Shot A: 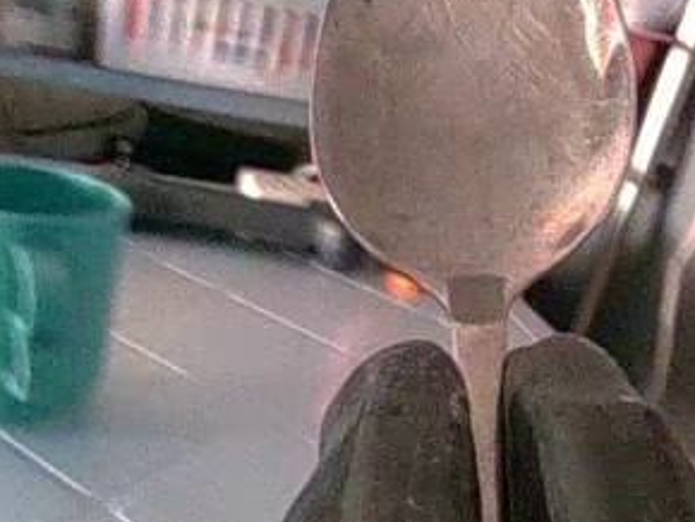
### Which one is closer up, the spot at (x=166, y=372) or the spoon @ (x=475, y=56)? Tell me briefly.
The spoon @ (x=475, y=56), it seems.

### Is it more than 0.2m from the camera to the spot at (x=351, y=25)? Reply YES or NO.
NO

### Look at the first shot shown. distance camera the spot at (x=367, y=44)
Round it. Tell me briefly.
Roughly 0.12m from the viewpoint.

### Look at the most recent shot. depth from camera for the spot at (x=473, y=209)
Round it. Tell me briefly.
About 0.12m.

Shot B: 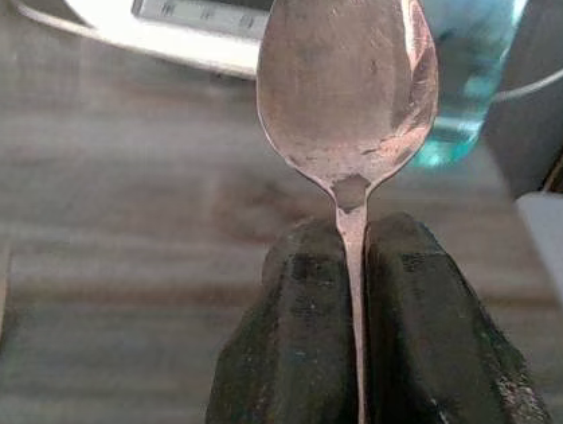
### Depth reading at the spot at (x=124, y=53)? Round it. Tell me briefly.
I'd estimate 0.36m.

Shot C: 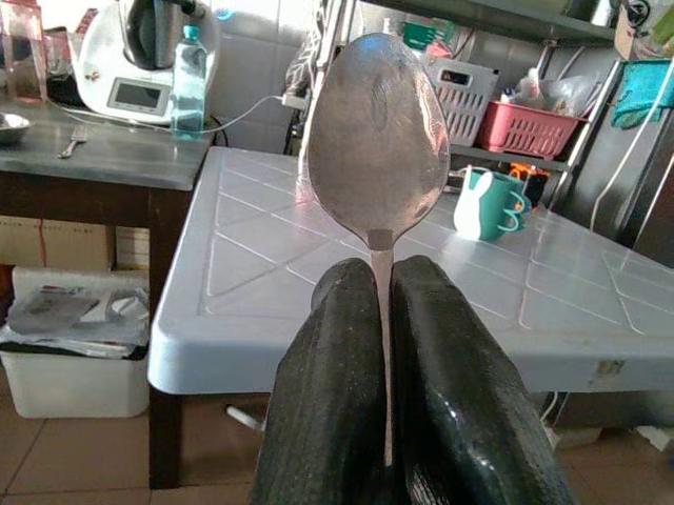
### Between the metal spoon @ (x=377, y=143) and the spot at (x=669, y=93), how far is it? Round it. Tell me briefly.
About 1.15m apart.

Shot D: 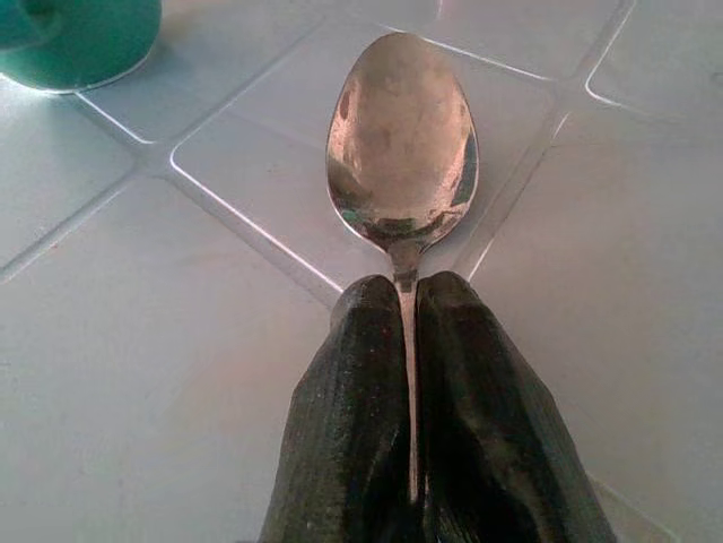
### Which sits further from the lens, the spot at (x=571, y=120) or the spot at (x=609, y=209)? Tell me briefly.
The spot at (x=571, y=120) lies farther out.

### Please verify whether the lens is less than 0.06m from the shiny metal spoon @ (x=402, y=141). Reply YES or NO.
NO

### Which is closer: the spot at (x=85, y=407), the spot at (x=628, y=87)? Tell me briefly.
Closer: the spot at (x=85, y=407)

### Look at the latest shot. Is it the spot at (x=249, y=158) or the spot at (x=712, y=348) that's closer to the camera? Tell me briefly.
It's the spot at (x=712, y=348).

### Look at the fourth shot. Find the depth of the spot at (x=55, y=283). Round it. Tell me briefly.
The camera is 0.12m from the spot at (x=55, y=283).

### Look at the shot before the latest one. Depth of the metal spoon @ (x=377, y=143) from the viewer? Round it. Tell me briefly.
Approximately 0.12m.

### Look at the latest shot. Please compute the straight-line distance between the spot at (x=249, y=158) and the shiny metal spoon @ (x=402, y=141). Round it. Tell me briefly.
Around 0.05m.

